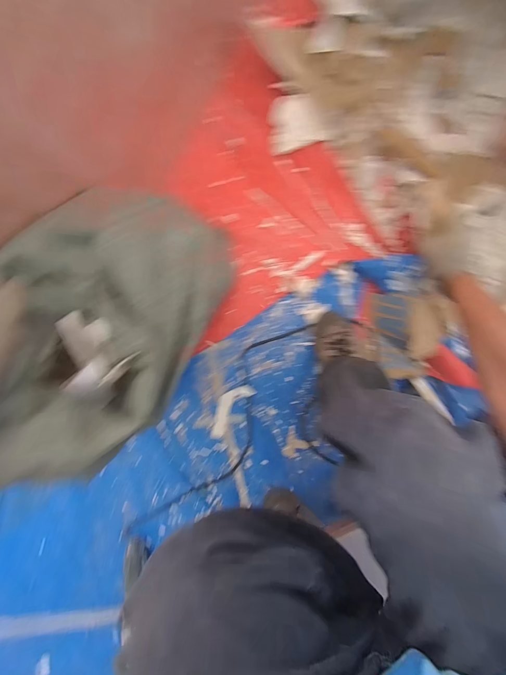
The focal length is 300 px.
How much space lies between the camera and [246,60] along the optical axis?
2.038 ft

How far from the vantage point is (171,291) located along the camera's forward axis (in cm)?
50.5

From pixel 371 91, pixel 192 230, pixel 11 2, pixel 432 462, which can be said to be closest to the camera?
pixel 432 462

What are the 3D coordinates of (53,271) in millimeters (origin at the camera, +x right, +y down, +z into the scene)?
(-263, -87, 389)

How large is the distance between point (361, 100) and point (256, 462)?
827 millimetres

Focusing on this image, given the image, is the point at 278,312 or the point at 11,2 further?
the point at 278,312

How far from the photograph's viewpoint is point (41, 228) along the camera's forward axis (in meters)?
0.380

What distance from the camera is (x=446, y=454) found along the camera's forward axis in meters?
0.220

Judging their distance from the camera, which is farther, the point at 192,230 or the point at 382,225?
the point at 382,225

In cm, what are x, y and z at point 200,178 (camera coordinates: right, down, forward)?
(-11.5, -34.9, 65.0)

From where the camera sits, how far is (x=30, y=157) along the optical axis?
0.346 m

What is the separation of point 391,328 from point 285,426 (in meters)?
0.326

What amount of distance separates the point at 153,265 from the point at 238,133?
0.397 metres

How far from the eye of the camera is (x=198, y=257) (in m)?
0.536

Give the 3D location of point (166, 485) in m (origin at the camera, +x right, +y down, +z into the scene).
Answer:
(-0.210, 0.360, 0.719)

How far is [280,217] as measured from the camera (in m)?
0.654

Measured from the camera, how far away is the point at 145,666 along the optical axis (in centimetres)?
20.2

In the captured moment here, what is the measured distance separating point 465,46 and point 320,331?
2.277 ft

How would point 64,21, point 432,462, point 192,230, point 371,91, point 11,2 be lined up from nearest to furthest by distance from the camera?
point 432,462 < point 11,2 < point 64,21 < point 192,230 < point 371,91

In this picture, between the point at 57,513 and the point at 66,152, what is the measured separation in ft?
2.551

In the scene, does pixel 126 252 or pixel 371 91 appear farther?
pixel 371 91

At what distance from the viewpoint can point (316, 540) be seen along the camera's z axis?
382 mm

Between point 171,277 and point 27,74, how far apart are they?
0.925 ft
